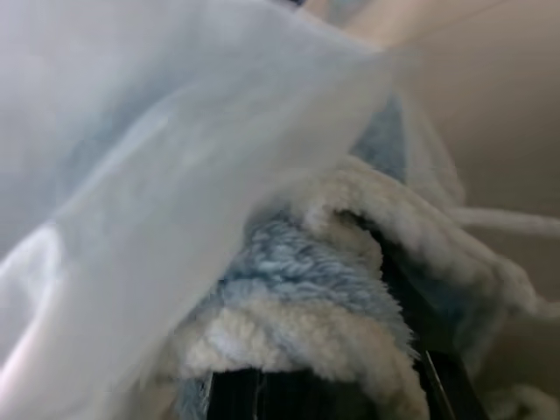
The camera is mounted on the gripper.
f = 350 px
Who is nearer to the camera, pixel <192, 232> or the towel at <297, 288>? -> the towel at <297, 288>
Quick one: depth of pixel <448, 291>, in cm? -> The camera is 7.0 cm from pixel <448, 291>.
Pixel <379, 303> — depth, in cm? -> Estimated at 5.9 cm.
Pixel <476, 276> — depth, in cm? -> Estimated at 6.9 cm.
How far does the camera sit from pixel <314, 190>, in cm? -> Maybe 6.4 cm.
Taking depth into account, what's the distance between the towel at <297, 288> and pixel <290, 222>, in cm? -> approx 1.1 cm
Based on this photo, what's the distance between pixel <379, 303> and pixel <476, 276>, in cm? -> Just about 2.5 cm.
